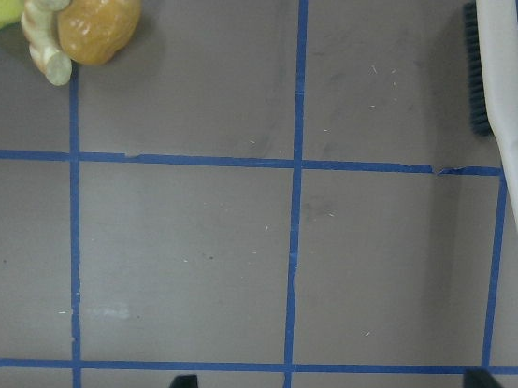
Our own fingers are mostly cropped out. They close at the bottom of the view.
- Give the lateral move that would center the gripper on the white brush handle seen at (497, 18).
a) left 18.3 cm b) right 18.3 cm
- b
- How far forward is the white brush handle seen at (497, 18), measured from the fingertips along where the gripper points?
a) 48.7 cm b) 29.0 cm
- b
- vertical gripper-frame offset to the white brush handle seen at (497, 18)?
a) up 23.3 cm b) down 23.3 cm
- a
